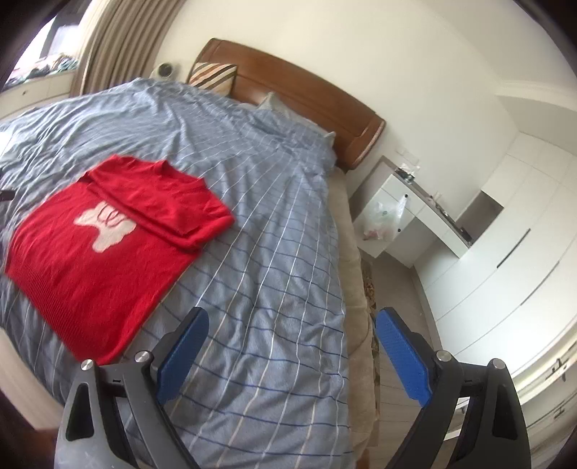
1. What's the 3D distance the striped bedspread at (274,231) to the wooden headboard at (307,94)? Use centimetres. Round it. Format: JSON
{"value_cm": 156}
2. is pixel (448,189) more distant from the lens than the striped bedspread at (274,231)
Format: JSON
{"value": true}
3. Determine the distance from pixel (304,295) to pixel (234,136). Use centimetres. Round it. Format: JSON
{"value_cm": 93}
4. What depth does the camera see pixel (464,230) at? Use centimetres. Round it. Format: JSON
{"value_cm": 196}
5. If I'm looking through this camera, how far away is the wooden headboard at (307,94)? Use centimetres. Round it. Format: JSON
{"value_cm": 151}
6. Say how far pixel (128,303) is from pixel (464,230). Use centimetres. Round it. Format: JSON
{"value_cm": 280}
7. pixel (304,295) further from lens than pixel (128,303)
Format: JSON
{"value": true}
